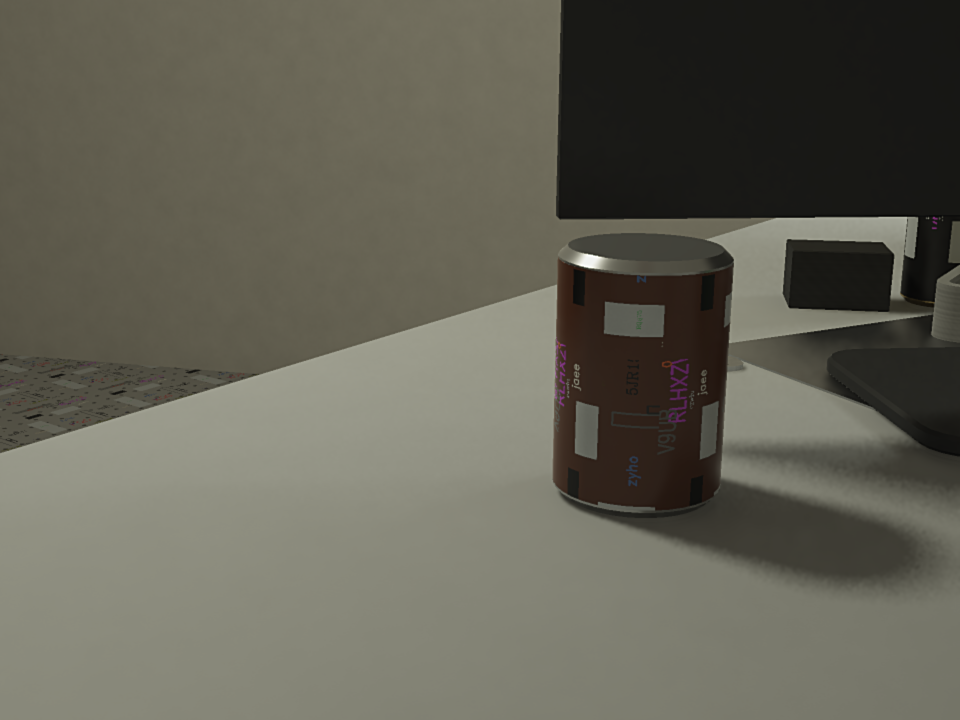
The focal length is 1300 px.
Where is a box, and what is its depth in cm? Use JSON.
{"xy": [838, 275], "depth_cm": 91.5}
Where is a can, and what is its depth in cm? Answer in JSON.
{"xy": [641, 372], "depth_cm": 52.5}
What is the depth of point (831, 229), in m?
1.255
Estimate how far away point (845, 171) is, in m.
0.655
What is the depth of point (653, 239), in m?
0.565
